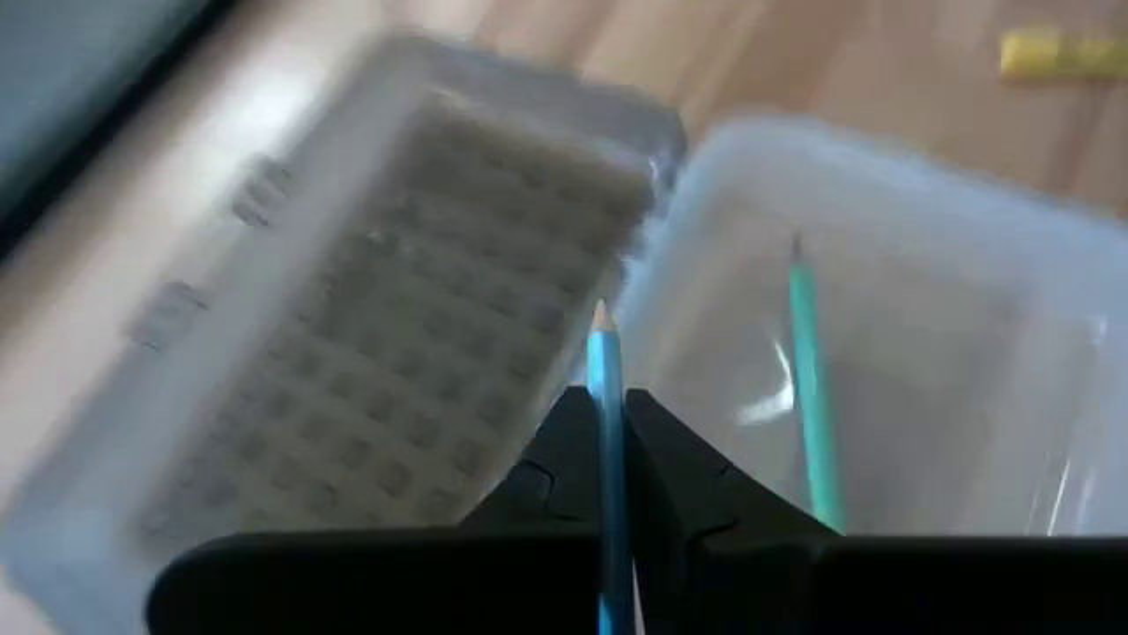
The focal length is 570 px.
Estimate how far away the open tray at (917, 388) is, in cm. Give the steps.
Physical span ≈ 9.7 cm
Edge pixels: (845, 505), (954, 173)
Apparent span = √((954 − 845)² + (505 − 173)²) = 349 px
Depth = focal length × physical span ÷ apparent span = 570 × 9.7 ÷ 349 = 15.8 cm
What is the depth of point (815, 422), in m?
0.17
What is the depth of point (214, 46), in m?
0.28
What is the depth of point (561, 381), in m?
0.18
